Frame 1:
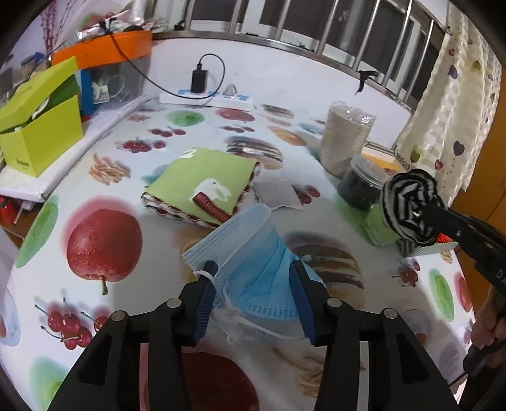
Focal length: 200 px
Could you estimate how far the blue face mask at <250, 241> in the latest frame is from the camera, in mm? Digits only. 132
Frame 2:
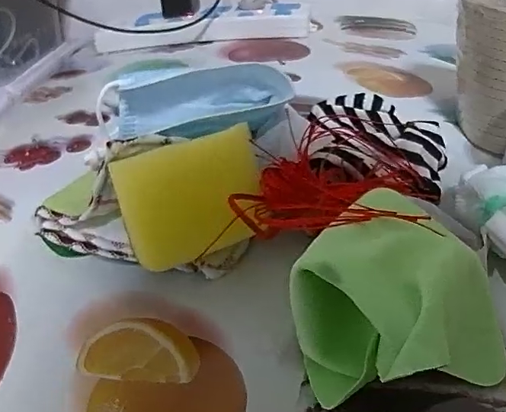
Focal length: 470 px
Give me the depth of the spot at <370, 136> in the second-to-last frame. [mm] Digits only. 633
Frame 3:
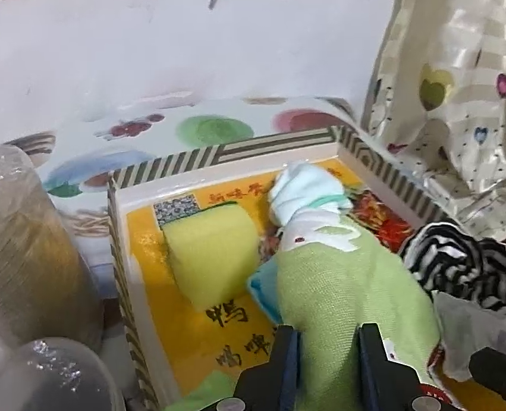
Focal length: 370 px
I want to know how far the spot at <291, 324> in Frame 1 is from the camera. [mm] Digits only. 140
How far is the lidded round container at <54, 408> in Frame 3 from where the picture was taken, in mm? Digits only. 117
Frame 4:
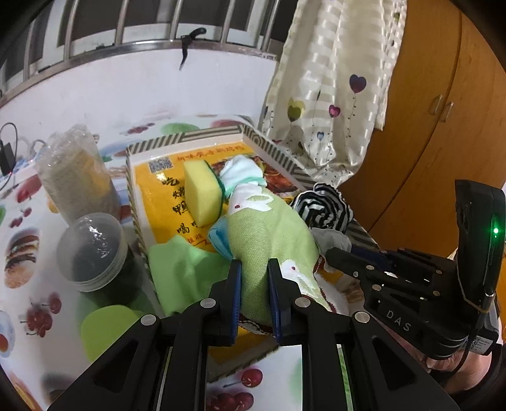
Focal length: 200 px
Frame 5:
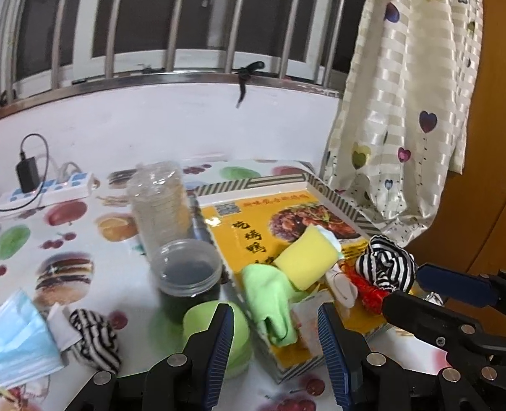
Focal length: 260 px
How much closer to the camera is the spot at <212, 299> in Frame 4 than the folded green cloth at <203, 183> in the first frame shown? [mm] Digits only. 123
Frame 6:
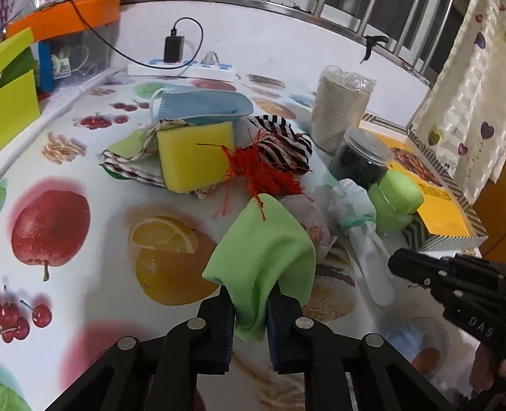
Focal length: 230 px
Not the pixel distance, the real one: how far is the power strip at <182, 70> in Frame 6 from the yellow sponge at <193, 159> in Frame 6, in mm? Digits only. 397
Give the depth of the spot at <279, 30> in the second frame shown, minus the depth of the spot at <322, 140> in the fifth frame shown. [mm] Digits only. -233
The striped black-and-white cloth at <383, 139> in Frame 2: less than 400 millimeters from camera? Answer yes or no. yes
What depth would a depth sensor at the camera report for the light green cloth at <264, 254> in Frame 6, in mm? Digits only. 101
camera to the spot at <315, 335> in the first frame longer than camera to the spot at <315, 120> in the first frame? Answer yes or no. no
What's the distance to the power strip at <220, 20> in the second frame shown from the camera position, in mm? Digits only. 515
